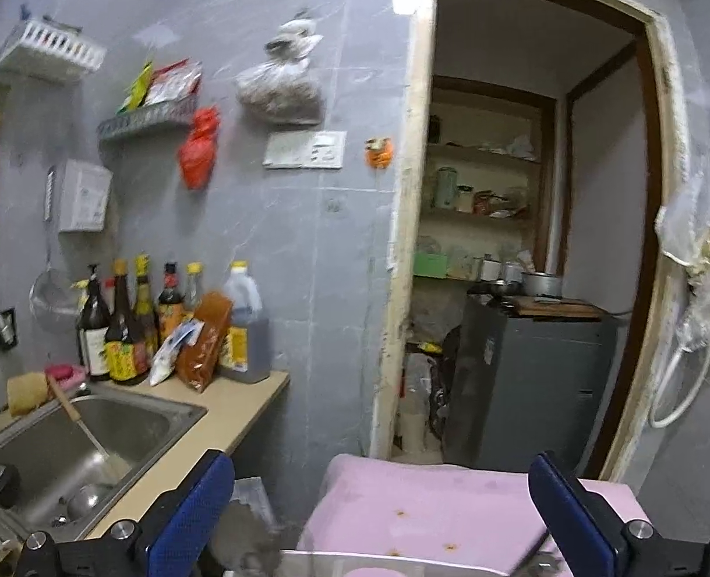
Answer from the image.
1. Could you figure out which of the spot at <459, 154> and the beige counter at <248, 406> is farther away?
the spot at <459, 154>
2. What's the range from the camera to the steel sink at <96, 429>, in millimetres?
545 mm
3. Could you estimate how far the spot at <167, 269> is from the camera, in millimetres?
751 mm
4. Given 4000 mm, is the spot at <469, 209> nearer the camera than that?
yes
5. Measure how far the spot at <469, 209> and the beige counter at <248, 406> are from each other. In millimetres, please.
1684 mm
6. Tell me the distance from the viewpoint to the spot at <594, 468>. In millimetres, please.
815 mm
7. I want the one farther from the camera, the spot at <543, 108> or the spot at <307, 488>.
the spot at <543, 108>
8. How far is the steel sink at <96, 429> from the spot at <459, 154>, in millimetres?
2065 mm
